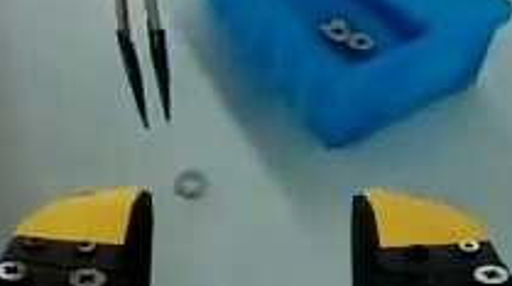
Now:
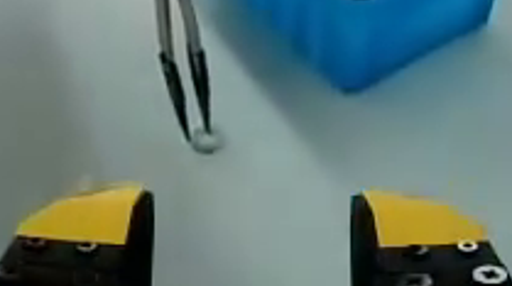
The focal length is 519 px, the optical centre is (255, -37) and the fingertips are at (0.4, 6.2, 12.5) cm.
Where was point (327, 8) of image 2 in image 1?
[317, 60]
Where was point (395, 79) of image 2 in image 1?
[381, 136]
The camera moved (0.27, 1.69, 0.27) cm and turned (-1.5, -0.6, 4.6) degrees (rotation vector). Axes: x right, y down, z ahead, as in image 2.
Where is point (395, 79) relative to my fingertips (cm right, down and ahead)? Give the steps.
Match in image 1: (381, 136)
Lens distortion: too large to triangulate
Depth ≈ 23.7 cm
Right of the camera ≈ 6.7 cm
Down from the camera ≈ 5.6 cm
Offset = (right, down, depth) - fingertips = (6.7, 5.6, 23.7) - (0.4, 6.2, 12.5) = (6.3, -0.6, 11.2) cm
Between the fingers? no
